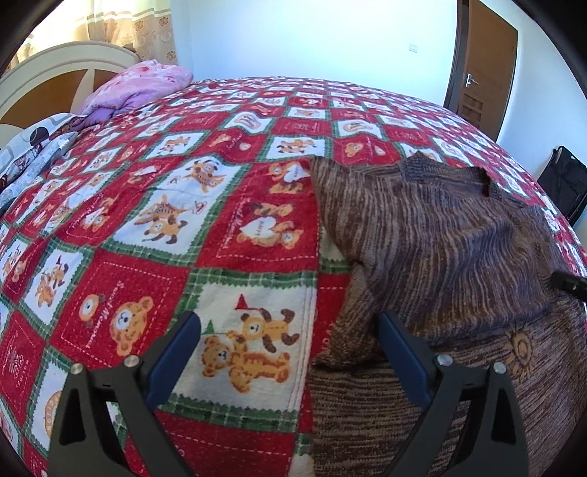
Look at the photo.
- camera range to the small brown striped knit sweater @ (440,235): 0.132 meters
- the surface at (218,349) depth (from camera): 0.107 meters
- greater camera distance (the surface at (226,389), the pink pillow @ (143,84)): the pink pillow @ (143,84)
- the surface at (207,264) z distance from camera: 0.146 meters
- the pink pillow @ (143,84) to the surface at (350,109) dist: 0.866 meters
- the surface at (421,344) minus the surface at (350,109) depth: -0.342 meters
